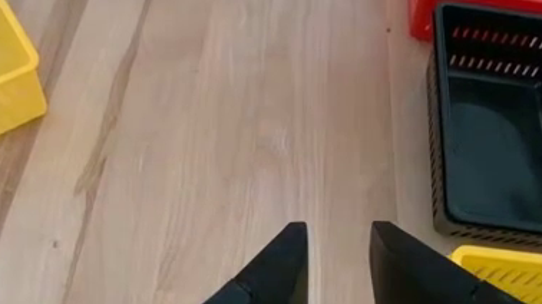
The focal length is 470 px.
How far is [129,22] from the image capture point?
1.150 feet

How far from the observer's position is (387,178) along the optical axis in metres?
0.297

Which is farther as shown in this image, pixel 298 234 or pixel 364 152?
pixel 364 152

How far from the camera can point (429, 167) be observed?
303 mm

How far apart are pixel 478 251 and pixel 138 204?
18.9cm

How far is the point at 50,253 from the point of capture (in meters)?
0.264

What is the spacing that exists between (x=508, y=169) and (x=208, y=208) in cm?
19.9

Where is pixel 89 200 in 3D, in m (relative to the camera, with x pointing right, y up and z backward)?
(-0.107, -0.029, -0.280)

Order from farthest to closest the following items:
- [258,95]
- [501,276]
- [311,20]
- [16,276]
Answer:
[311,20] > [258,95] > [16,276] > [501,276]

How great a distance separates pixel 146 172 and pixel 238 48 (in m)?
0.117

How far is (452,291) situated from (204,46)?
0.302 metres

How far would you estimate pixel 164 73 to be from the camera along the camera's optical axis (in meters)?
0.329

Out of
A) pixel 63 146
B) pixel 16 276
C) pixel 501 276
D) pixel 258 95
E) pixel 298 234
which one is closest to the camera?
pixel 298 234

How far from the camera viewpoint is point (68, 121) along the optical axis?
12.05 inches

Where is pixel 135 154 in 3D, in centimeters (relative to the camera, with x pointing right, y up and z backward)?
(-8.5, -0.1, -29.7)

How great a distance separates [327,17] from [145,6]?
14.0 centimetres

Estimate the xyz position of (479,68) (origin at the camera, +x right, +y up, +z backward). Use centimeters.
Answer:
(15.5, 6.2, -33.7)

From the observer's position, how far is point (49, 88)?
1.042ft

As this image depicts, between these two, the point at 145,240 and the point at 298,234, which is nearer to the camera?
the point at 298,234

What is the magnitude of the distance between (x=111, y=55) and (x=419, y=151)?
22.5 cm

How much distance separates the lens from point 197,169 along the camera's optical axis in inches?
11.55

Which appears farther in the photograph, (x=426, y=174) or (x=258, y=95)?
(x=258, y=95)

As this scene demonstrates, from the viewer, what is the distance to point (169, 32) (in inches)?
13.71
